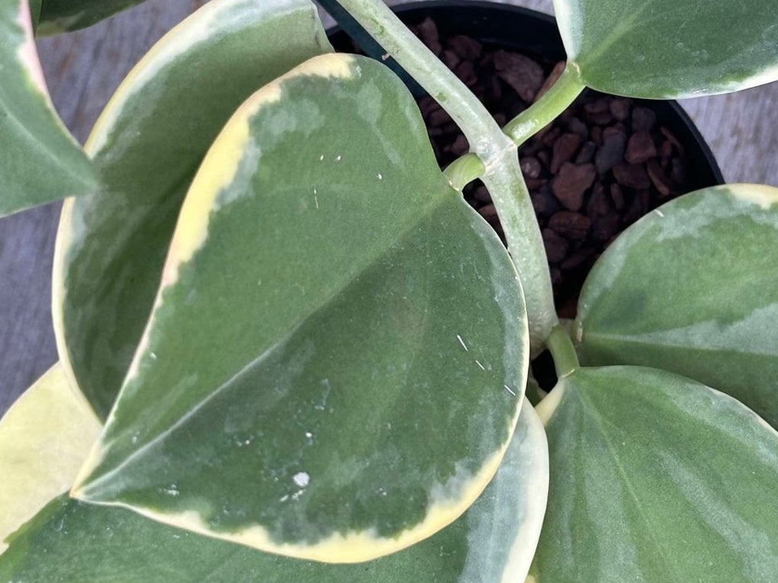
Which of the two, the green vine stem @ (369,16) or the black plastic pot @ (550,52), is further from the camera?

black plastic pot

